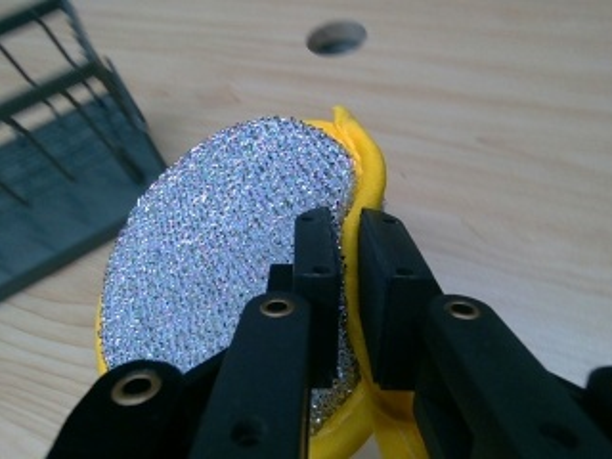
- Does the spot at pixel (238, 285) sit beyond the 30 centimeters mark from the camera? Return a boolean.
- false
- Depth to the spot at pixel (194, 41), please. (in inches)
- Maybe 14.9 inches.
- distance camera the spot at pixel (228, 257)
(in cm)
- About 13.4 centimeters.
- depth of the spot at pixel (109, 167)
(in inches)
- The depth is 10.9 inches.
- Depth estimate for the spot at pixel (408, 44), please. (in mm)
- The camera is 319 millimeters from the spot at pixel (408, 44).
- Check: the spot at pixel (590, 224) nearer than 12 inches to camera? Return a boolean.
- true
